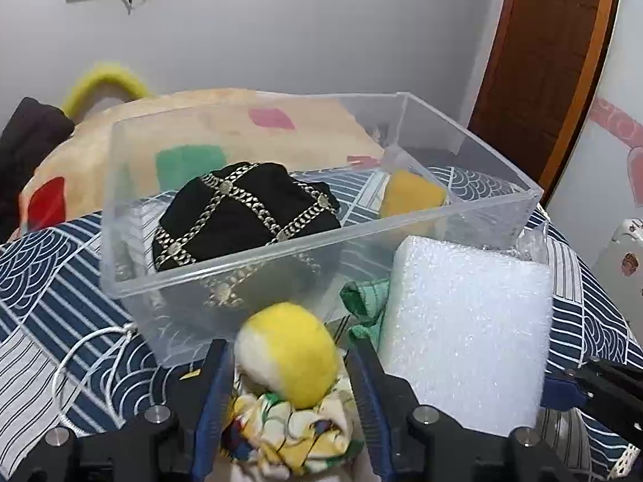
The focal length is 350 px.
Someone says the colourful scrunchie is farther from the camera than the yellow sponge. Are they right?
Answer: no
Which has fewer pixel columns between it and the image's left edge: the yellow sponge or the colourful scrunchie?
Answer: the colourful scrunchie
If a robot mixed up left and right and fetched what it thought was the right one of the yellow sponge and the colourful scrunchie in this image, which would it bring, the yellow sponge or the colourful scrunchie?
Answer: the colourful scrunchie
Rejecting the object shown higher in the frame, which of the yellow-and-white plush ball or the colourful scrunchie would be chosen?
Answer: the colourful scrunchie
In a depth map from this camera where larger values mean farther, would the yellow sponge have a smaller value than the yellow-and-white plush ball?
Answer: no
